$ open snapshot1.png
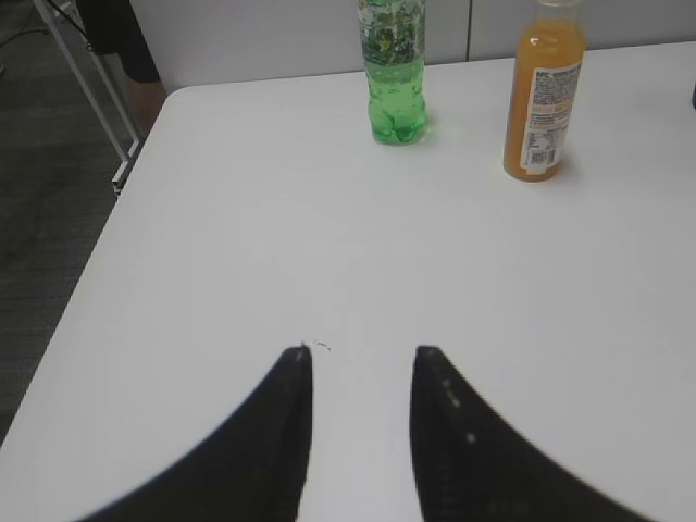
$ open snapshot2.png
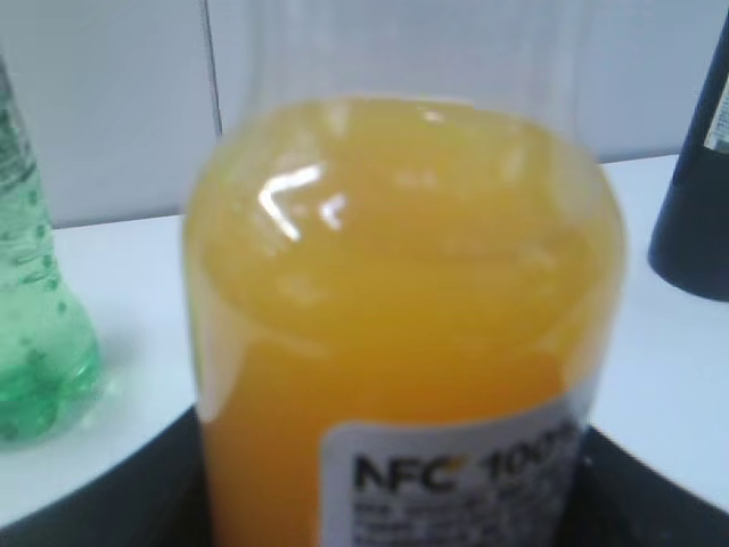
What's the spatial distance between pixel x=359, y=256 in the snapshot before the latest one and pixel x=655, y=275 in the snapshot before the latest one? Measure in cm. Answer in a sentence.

The distance from pixel x=359, y=256 in the snapshot before the latest one to pixel x=655, y=275 in the snapshot before the latest one is 23.4 centimeters.

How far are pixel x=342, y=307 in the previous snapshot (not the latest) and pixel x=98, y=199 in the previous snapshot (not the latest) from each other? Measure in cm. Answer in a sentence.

The actual distance between pixel x=342, y=307 in the previous snapshot (not the latest) and pixel x=98, y=199 in the previous snapshot (not the latest) is close to 133.4 centimeters.

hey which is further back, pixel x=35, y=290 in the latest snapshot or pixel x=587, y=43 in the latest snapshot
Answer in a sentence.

Of pixel x=35, y=290 in the latest snapshot and pixel x=587, y=43 in the latest snapshot, the more remote from the camera is pixel x=587, y=43 in the latest snapshot.

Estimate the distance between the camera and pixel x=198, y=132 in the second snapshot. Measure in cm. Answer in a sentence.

Along the camera's viewing axis, pixel x=198, y=132 in the second snapshot is 32.5 centimeters out.

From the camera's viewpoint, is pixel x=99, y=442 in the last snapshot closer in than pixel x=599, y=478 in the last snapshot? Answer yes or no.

No

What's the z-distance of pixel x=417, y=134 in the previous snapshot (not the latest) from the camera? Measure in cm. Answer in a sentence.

Pixel x=417, y=134 in the previous snapshot (not the latest) appears at a camera distance of 56.0 centimeters.

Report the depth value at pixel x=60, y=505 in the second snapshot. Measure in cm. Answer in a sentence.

By my estimate, pixel x=60, y=505 in the second snapshot is 6.9 centimeters from the camera.

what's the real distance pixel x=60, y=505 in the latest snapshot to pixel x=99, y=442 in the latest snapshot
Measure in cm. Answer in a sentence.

Going straight from pixel x=60, y=505 in the latest snapshot to pixel x=99, y=442 in the latest snapshot covers 14.6 centimeters.

